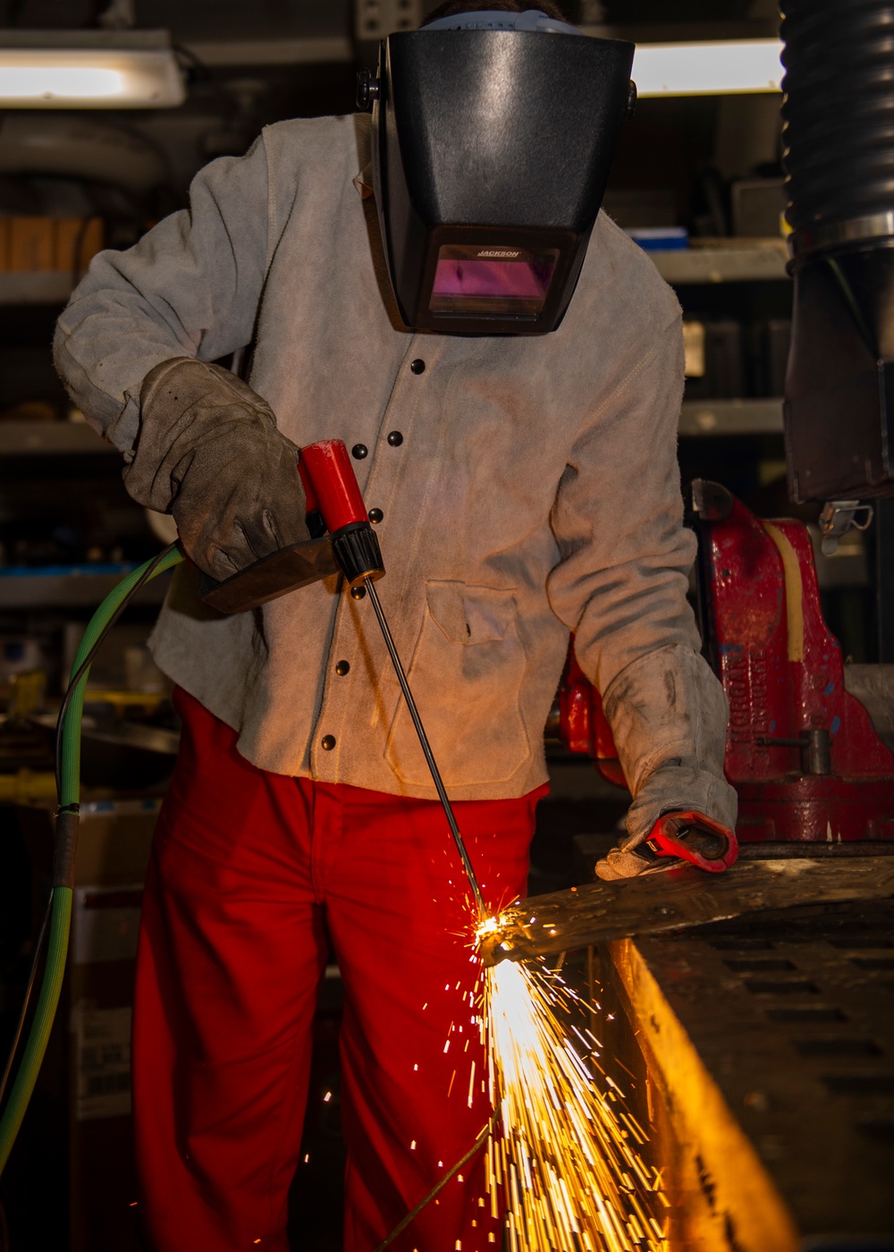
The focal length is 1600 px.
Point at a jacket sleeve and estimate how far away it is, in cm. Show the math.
Location: (643, 594)
Opposite edges: (624, 376), (665, 811)
Size in pixels = sqrt((665 - 624)^2 + (811 - 376)^2) = 437 px
True size: about 46.3 cm
Distance = focal length * true size / size in pixels = 1600 * 46.3 / 437 = 169.5 cm
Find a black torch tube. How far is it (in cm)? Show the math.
Location: (425, 751)
Opposite edges: (366, 579), (484, 919)
Size in pixels = sqrt((484 - 366)^2 + (919 - 579)^2) = 360 px
True size: about 34.2 cm
Distance = focal length * true size / size in pixels = 1600 * 34.2 / 360 = 152.0 cm
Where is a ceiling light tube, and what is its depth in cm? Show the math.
Location: (709, 68)
Opposite edges: (634, 71), (781, 64)
Size in pixels = sqrt((781 - 634)^2 + (71 - 64)^2) = 147 px
True size: about 24.6 cm
Distance = focal length * true size / size in pixels = 1600 * 24.6 / 147 = 267.8 cm
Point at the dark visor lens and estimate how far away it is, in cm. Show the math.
Location: (493, 281)
Opposite edges: (434, 284), (551, 277)
Size in pixels = sqrt((551 - 434)^2 + (284 - 277)^2) = 117 px
True size: about 10.5 cm
Distance = focal length * true size / size in pixels = 1600 * 10.5 / 117 = 143.6 cm
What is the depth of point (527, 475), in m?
1.669
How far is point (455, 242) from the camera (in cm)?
137.9
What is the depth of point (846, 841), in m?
1.687
